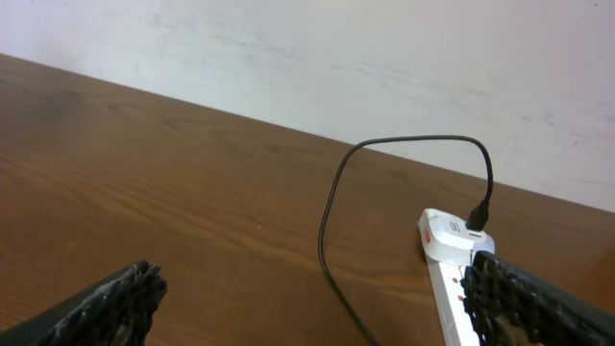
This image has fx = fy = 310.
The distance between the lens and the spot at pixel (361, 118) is 22.4 inches.
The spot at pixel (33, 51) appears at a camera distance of 25.7 inches.
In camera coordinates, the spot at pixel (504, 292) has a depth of 2.9 inches.
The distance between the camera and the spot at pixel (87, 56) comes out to 24.8 inches.
